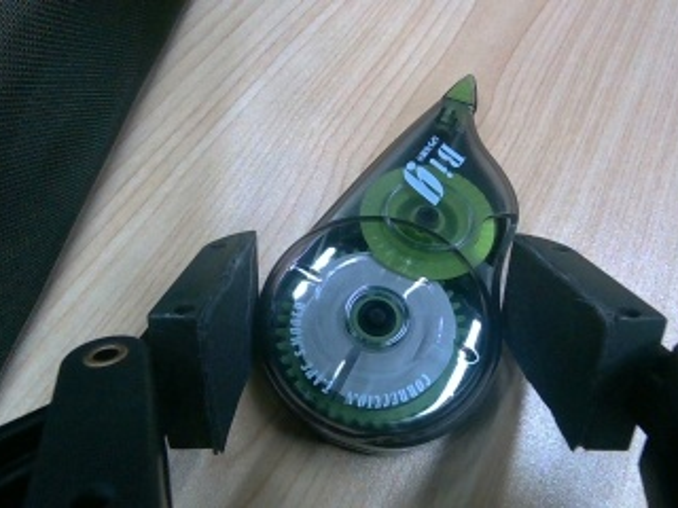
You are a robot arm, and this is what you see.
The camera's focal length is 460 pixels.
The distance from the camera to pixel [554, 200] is 12.5 cm.
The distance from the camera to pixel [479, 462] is 9.4 cm.
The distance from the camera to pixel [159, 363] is 6.7 cm.
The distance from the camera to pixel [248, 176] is 12.7 cm.
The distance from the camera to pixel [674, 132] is 13.7 cm.
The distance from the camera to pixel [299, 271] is 8.9 cm.
